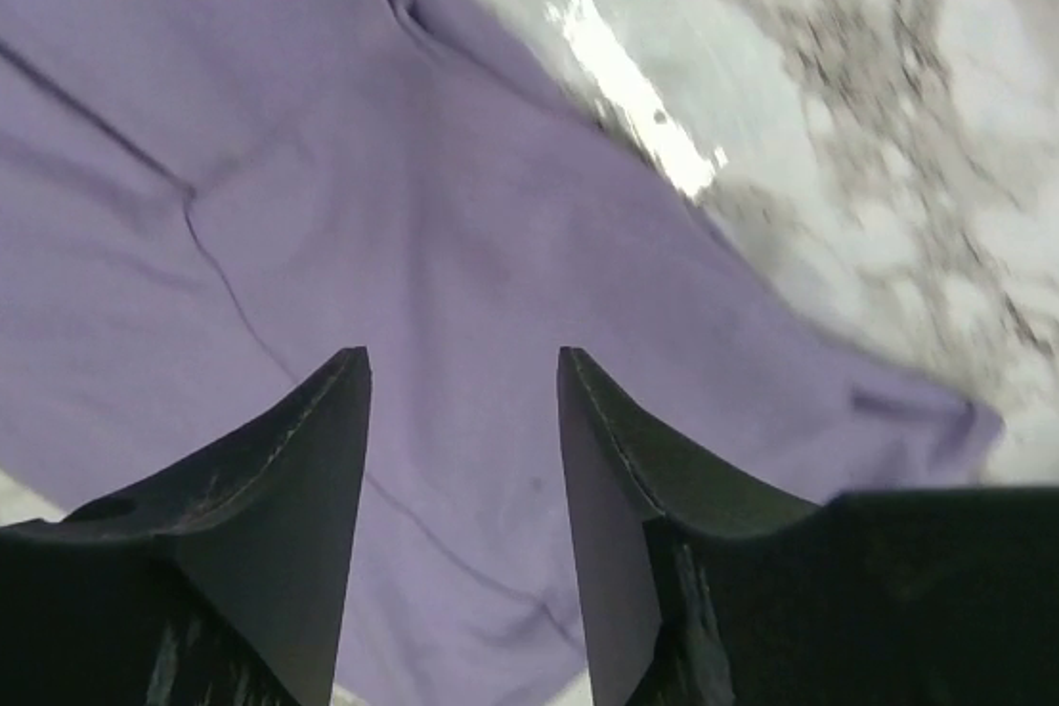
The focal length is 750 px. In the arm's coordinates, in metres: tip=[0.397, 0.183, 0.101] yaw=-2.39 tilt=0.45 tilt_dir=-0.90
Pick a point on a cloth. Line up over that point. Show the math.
Cloth: at (205, 136)
Going straight down, the gripper lands at: (461, 212)
Gap right in the picture ≈ -0.073 m
Gap up in the picture ≈ 0.026 m
Picture right, in the arm's axes = (cos(yaw), sin(yaw)) = (cos(-2.39), sin(-2.39)) = (-0.731, -0.683)
Picture up, in the arm's axes = (-sin(yaw), cos(yaw)) = (0.683, -0.731)
Move = gap right × picture right + gap up × picture up = -0.073 × (-0.731, -0.683) + 0.026 × (0.683, -0.731) = (0.071, 0.031) m
New position = tip + move = (0.397, 0.183) + (0.071, 0.031) = (0.468, 0.214) m
Length of the move = √(0.071² + 0.031²) = 0.077 m
Already lined up (within 0.02 m)? 0.077 ≥ 0.02, so no
